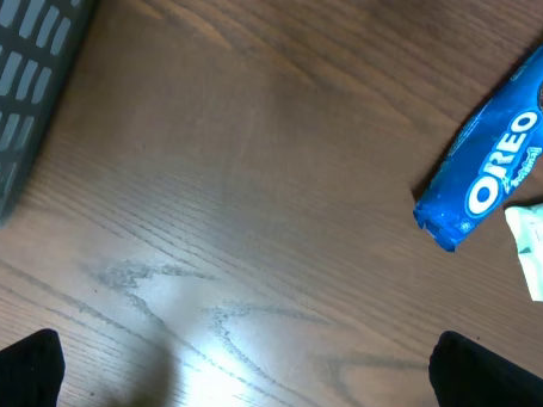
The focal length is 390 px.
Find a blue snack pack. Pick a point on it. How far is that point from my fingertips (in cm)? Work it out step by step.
Where the fingertips would meet: at (239, 352), depth ≈ 9.5 cm
Blue snack pack: at (501, 141), depth ≈ 29.1 cm
Ahead = object depth - fingertip depth = 29.1 - 9.5 = 19.6 cm
Right of the fingertips ≈ 19.7 cm
Down from the fingertips ≈ -9.0 cm
Distance = √(ahead² + right² + down²) = √(19.6² + 19.7² + (-9.0)²) = 29.2 cm
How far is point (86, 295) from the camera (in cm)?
34.3
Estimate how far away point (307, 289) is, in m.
0.342
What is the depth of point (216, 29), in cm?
31.2
